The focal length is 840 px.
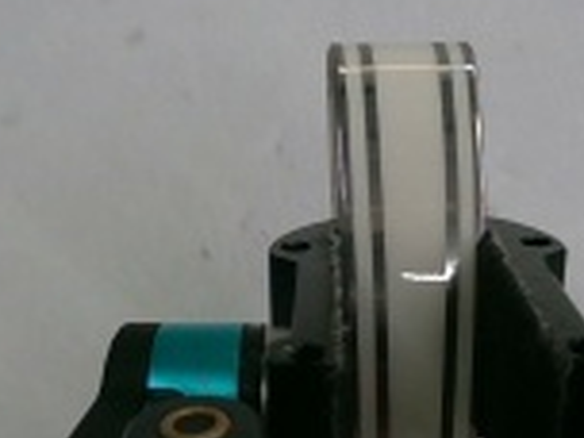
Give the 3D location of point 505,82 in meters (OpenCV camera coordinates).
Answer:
(0.047, -0.030, 0.182)

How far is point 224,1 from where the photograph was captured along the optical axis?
190mm

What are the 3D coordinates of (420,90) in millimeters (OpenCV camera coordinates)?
(15, -14, 94)

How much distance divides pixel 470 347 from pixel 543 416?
1.8cm

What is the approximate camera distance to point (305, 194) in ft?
0.549

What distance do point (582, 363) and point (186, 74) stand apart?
0.125m

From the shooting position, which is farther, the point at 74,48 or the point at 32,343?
the point at 74,48

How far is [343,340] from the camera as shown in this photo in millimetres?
93

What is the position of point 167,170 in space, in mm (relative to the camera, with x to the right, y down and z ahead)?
(-25, -9, 169)

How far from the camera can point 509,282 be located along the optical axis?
3.43 inches

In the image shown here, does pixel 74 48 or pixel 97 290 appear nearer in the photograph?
pixel 97 290

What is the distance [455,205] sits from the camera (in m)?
0.094

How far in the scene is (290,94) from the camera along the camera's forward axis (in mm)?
179

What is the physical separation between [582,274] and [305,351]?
0.098 meters

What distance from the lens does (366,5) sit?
191 millimetres

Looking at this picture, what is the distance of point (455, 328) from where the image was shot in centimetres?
9.5

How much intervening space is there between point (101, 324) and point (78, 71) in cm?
5.8

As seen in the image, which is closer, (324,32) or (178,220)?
(178,220)

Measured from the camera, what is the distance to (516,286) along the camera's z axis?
0.279 ft

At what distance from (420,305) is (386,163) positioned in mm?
17

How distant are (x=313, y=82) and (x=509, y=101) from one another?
4.2 cm
